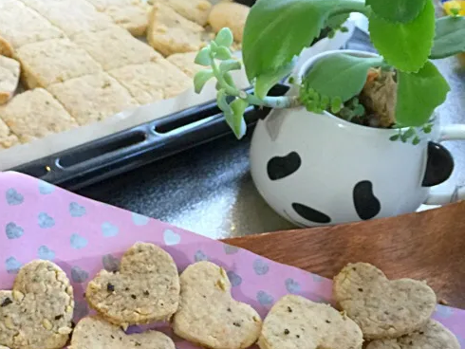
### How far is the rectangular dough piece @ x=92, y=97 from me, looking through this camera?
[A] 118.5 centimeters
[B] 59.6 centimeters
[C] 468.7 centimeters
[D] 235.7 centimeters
[B]

